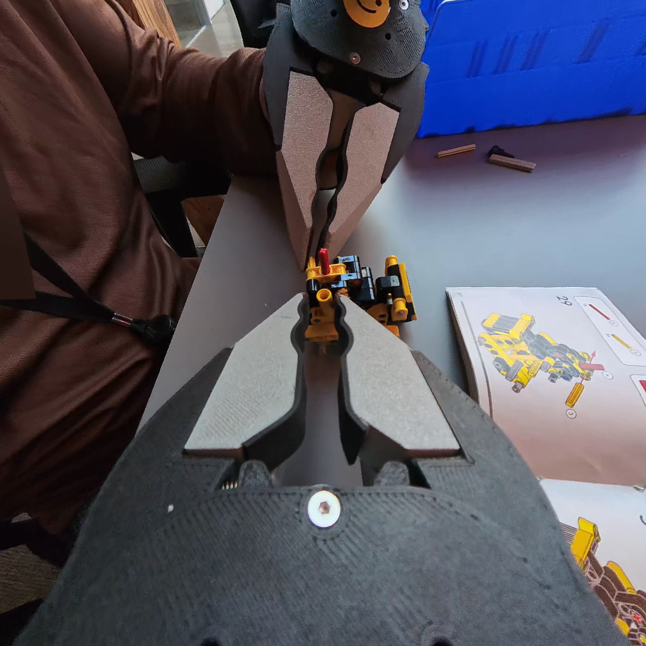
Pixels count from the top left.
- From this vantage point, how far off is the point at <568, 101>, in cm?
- Roughly 26.6 centimeters
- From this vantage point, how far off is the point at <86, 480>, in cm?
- Roughly 27.1 centimeters
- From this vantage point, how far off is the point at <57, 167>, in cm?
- Roughly 21.7 centimeters
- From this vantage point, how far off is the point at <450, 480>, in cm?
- Roughly 5.8 centimeters
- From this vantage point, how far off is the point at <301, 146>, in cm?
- Roughly 14.5 centimeters
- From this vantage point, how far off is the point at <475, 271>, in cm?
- Roughly 20.6 centimeters
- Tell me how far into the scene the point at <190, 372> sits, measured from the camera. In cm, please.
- Roughly 18.9 centimeters
